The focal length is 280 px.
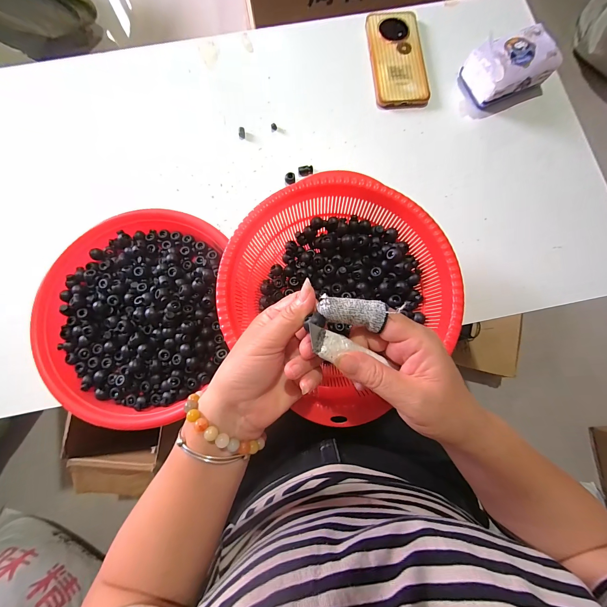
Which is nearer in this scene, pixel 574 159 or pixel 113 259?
pixel 113 259

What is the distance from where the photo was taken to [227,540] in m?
0.283

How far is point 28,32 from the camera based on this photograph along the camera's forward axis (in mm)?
888

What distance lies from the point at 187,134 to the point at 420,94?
1.128ft

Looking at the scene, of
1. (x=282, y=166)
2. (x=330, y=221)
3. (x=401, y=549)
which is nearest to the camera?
(x=401, y=549)

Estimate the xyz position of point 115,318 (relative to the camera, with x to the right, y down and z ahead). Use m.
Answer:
(-0.223, 0.018, 0.332)

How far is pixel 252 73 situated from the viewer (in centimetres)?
42.1

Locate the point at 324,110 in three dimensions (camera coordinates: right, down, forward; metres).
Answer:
(0.030, -0.283, 0.410)

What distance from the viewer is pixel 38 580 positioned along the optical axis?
0.560m

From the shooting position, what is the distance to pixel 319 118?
40.7 cm

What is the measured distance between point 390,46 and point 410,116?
0.116 m

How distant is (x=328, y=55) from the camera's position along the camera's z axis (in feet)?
1.397

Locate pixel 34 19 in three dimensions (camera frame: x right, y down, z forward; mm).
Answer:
(-839, -884, 868)

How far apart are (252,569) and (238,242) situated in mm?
259

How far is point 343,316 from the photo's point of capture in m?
0.193

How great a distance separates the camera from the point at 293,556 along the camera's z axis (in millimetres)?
182

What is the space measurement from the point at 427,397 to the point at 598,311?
1.318 metres

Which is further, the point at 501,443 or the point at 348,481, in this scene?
the point at 348,481

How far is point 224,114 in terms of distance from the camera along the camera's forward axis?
1.340ft

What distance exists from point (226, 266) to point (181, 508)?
20.7cm

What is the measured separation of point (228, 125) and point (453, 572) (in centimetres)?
52.0

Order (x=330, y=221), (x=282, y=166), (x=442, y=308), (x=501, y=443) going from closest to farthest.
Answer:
(x=501, y=443) → (x=442, y=308) → (x=330, y=221) → (x=282, y=166)

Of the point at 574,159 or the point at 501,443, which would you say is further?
the point at 574,159
